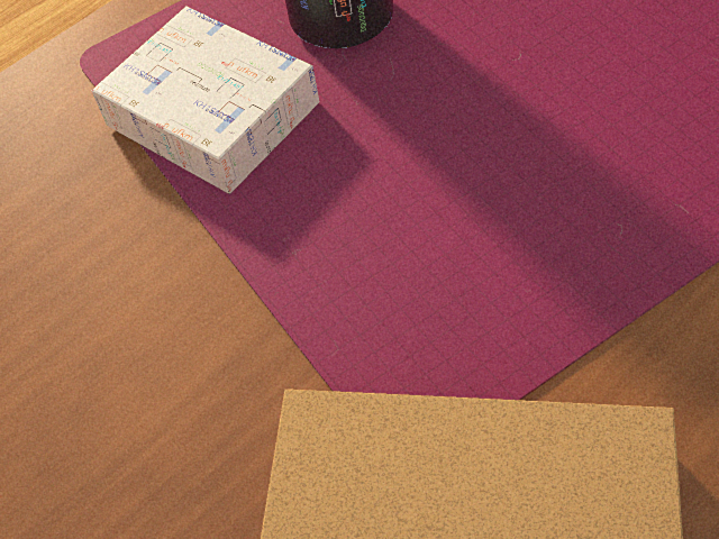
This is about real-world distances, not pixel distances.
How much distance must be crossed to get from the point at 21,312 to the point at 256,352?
0.394 feet

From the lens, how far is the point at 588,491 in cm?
39.1

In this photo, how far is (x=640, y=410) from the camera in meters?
0.408

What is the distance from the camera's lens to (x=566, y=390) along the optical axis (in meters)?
0.453

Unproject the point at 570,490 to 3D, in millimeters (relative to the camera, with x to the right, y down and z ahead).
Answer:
(79, 83, 392)

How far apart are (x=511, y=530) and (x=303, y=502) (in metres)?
0.079

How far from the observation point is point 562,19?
1.903 feet

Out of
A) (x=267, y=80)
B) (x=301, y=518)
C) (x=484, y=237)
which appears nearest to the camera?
(x=301, y=518)

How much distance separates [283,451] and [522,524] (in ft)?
0.318

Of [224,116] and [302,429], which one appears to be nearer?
[302,429]

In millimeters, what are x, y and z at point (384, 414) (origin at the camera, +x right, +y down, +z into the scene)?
(10, 58, 418)

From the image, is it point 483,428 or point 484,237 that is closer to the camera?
point 483,428

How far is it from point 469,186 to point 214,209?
12.9 cm

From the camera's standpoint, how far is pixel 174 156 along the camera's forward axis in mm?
540

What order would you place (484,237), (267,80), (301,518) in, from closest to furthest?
1. (301,518)
2. (484,237)
3. (267,80)

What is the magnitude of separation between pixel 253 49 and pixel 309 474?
245 millimetres

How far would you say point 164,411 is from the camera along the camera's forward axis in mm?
466

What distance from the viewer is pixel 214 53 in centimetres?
55.1

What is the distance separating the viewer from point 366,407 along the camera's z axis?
1.380 ft

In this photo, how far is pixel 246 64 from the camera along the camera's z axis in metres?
0.543

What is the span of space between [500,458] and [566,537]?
0.039 m

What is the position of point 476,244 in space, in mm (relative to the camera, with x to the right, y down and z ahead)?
(56, -12, 499)
